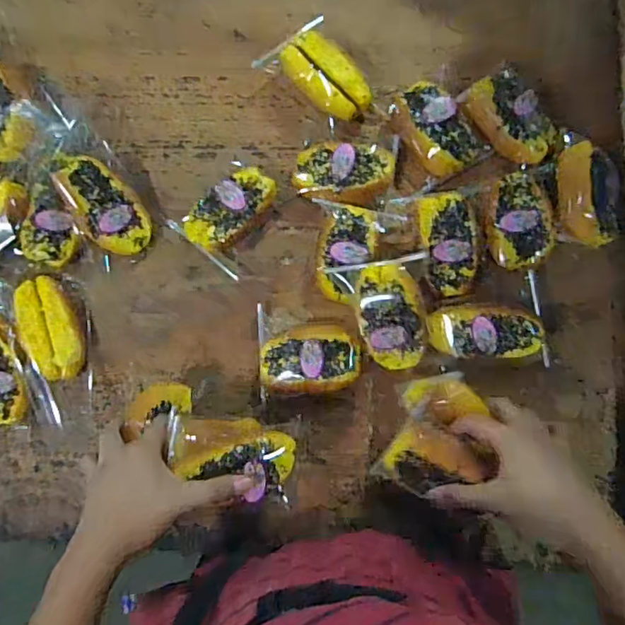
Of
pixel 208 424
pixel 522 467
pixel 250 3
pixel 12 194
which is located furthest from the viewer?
pixel 250 3

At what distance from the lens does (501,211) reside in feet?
1.947

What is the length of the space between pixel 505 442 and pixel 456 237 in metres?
0.240

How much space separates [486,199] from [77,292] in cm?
49.2

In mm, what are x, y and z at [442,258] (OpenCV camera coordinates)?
(142, -59, 584)

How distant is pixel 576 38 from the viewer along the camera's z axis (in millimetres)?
634

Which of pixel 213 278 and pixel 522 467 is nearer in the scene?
pixel 522 467

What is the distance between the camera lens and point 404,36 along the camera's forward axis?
2.250 feet

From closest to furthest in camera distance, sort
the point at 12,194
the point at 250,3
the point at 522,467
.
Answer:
the point at 522,467 < the point at 12,194 < the point at 250,3

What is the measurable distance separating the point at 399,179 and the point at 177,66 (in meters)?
0.315

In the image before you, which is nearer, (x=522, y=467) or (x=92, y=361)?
(x=522, y=467)

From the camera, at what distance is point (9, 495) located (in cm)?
64.3

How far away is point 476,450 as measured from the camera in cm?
47.8

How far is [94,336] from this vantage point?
64.3 centimetres

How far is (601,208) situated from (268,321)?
0.387 m

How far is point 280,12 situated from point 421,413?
20.92 inches

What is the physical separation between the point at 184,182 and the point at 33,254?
0.643 ft

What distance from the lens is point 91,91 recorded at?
661mm

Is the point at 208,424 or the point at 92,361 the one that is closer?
the point at 208,424

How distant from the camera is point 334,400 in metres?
0.628

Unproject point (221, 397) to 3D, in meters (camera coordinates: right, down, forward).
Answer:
(-0.107, 0.100, 0.625)

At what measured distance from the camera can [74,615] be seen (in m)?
0.409

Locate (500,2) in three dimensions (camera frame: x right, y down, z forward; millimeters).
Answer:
(231, -380, 653)
